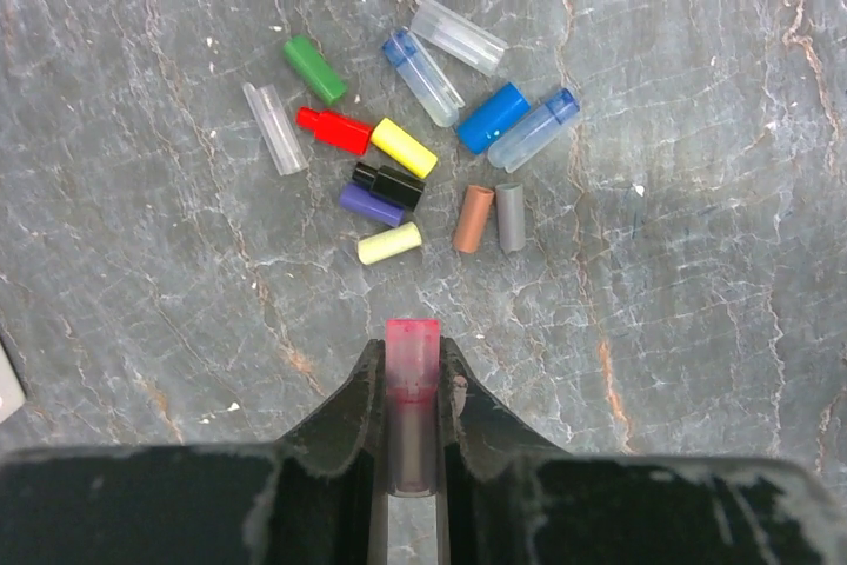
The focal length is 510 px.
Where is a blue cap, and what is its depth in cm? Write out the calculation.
Position in the image: (505, 108)
Edges: (464, 144), (521, 94)
Span in the image = √((521 − 464)² + (144 − 94)²) = 76 px
True span ≈ 3.1 cm
Depth = focal length × true span ÷ span in the image = 510 × 3.1 ÷ 76 = 20.8 cm
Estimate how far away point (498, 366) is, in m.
0.28
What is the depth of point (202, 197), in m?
0.26
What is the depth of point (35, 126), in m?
0.25
